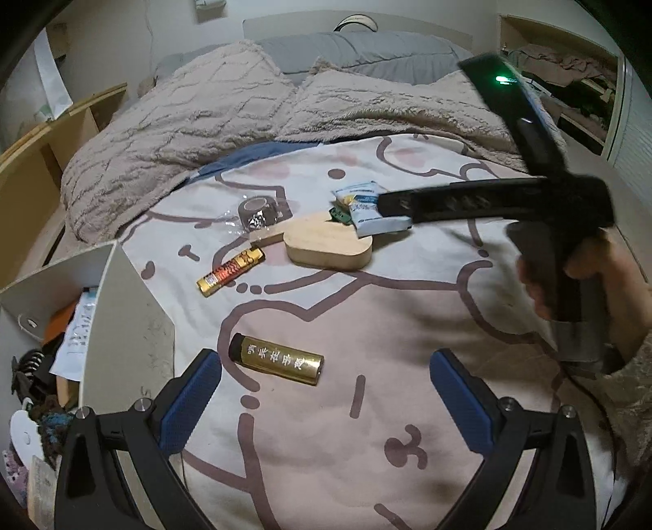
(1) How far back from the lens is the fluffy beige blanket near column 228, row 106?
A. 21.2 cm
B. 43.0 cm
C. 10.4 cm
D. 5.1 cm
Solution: B. 43.0 cm
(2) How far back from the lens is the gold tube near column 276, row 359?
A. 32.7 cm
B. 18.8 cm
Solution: B. 18.8 cm
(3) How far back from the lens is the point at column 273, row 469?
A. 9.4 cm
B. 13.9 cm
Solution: B. 13.9 cm
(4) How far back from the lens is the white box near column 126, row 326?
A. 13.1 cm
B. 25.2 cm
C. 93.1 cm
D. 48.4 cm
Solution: A. 13.1 cm
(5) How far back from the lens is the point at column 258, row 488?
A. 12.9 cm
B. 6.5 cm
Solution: A. 12.9 cm
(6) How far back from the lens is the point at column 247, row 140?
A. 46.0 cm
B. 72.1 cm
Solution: A. 46.0 cm
